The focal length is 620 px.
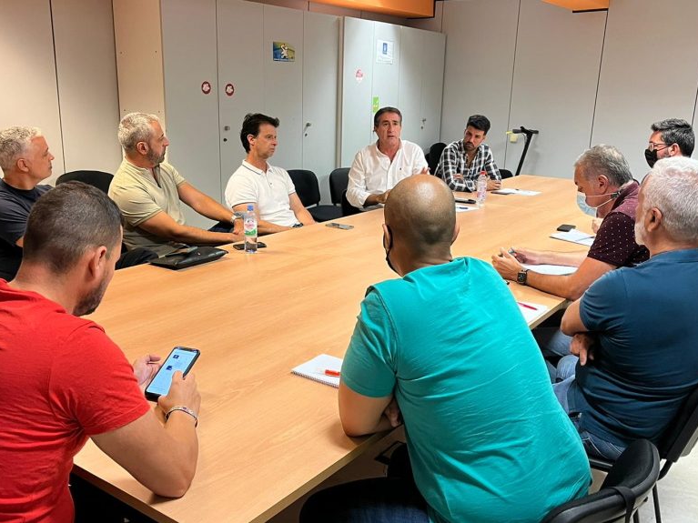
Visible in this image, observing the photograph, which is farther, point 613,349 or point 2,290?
point 613,349

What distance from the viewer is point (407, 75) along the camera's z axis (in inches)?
294

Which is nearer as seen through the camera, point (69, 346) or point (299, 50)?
point (69, 346)

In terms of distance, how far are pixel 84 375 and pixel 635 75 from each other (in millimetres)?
7045

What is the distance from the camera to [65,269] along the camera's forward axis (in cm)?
121

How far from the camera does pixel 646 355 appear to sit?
176cm

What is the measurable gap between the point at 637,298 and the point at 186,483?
1.26 meters

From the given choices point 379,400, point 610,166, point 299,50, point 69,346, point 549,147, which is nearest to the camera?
point 69,346

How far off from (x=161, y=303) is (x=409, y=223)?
1.22 metres

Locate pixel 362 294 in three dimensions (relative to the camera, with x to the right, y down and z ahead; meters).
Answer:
(0.05, 0.13, 2.46)

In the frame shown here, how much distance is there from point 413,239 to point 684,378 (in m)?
0.95

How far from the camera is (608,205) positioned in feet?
9.41

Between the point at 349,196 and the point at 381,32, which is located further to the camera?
the point at 381,32

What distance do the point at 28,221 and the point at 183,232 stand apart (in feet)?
7.24

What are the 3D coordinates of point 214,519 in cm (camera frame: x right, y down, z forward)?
(-25, 48, 115)

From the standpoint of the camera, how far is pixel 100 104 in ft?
16.2

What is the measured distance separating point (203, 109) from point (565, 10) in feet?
14.4

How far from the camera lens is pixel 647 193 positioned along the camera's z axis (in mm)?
1885

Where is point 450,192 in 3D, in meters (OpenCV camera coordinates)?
(0.24, -0.16, 1.48)

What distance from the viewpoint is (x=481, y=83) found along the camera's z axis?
7.80m

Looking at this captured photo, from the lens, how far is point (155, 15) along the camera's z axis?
4.72 meters

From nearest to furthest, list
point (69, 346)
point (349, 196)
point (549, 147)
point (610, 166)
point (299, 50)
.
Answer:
1. point (69, 346)
2. point (610, 166)
3. point (349, 196)
4. point (299, 50)
5. point (549, 147)

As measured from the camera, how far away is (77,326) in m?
1.10
